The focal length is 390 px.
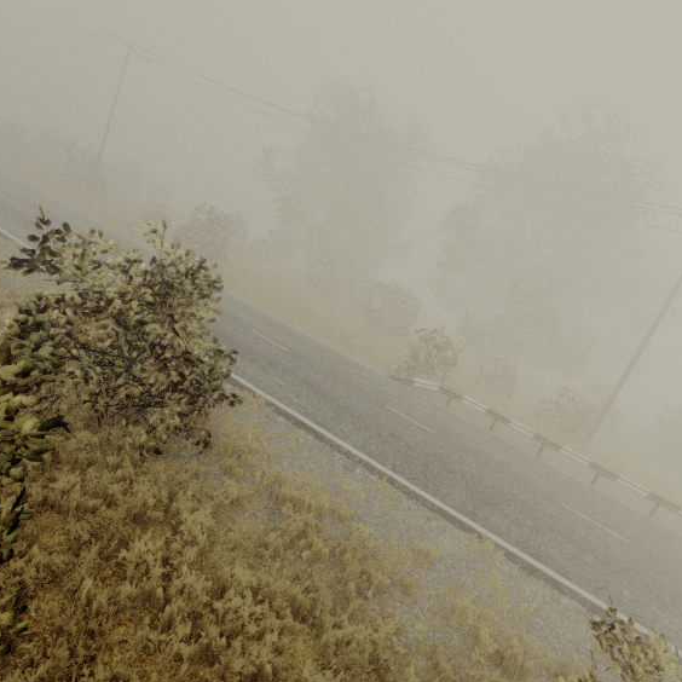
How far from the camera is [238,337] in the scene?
13.5 m

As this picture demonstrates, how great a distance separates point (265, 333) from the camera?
49.9ft

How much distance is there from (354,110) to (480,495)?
28.3 m

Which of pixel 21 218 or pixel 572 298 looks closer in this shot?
pixel 21 218

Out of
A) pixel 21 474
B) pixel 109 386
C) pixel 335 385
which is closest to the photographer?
pixel 21 474

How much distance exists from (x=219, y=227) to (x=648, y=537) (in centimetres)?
2536

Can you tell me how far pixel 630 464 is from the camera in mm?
17865

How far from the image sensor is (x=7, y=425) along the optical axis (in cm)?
275

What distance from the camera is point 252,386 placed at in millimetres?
10637

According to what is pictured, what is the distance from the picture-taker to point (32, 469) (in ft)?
18.4

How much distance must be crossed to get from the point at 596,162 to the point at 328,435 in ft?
83.0

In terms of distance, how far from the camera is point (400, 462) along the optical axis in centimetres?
979

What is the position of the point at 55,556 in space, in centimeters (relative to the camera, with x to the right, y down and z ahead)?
(-329, 248, 456)

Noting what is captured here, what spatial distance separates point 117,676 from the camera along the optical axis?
388cm

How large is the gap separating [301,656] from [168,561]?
2039mm

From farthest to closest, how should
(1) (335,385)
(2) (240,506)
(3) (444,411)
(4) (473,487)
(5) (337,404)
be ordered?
(3) (444,411), (1) (335,385), (5) (337,404), (4) (473,487), (2) (240,506)

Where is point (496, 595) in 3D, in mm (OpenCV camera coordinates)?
(2800, 4575, 6953)

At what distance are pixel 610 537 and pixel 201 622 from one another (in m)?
10.7

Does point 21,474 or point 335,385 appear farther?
point 335,385

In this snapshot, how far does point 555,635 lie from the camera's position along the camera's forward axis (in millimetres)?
6603

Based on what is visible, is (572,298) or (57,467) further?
(572,298)

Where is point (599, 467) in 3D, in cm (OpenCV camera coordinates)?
(948, 463, 1404)

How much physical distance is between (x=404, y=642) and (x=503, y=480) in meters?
6.71
